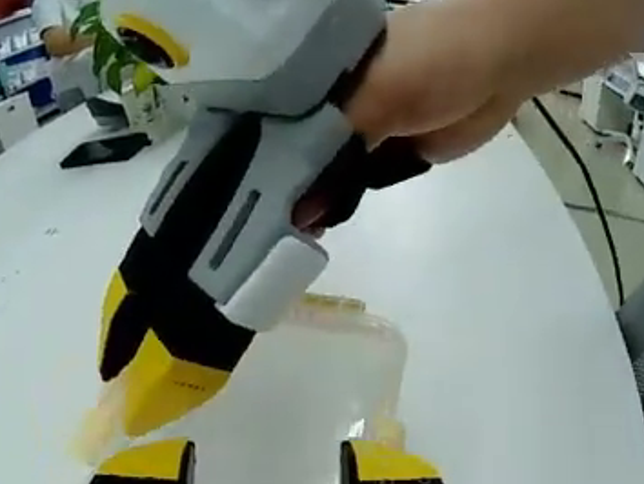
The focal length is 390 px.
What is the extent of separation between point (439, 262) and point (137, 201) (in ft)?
1.14

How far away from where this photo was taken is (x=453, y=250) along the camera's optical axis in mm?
328

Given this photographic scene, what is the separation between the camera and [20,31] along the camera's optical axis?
10.635 ft

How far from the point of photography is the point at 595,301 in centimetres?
26.7

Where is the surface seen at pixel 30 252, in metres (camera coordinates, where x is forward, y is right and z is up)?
(0.357, -0.339, -0.007)

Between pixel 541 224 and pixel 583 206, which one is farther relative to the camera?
pixel 583 206

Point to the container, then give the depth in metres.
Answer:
[284, 443], 0.195 metres

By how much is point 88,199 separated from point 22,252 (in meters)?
0.12

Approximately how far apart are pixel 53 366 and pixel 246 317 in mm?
231

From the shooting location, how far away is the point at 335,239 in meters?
0.35

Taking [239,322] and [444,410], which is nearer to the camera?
[239,322]

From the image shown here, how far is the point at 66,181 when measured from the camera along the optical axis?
51.2cm

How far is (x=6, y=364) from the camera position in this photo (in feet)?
0.74

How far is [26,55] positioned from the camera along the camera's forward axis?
11.057ft

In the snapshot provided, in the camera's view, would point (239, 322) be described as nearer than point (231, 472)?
Yes

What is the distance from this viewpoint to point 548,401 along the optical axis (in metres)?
0.20

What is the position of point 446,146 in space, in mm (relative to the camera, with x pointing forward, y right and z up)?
(145, 50, 38)

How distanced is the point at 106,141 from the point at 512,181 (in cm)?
65.5
